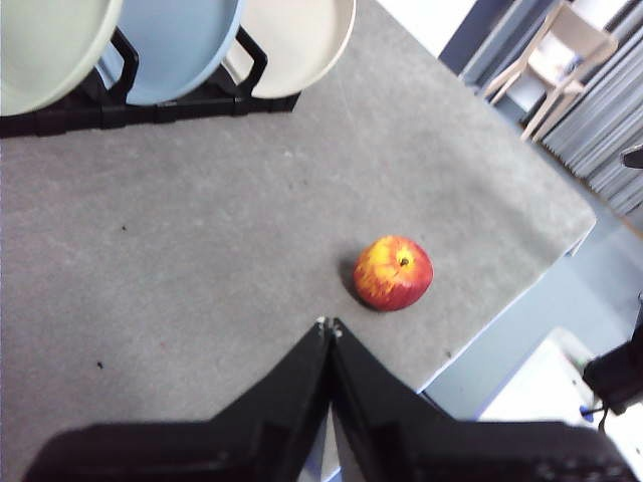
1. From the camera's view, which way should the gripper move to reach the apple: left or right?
right
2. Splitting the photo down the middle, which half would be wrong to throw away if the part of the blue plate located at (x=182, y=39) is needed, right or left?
left
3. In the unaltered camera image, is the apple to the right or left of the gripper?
right
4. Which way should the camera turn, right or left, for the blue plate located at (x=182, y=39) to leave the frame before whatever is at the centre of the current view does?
right
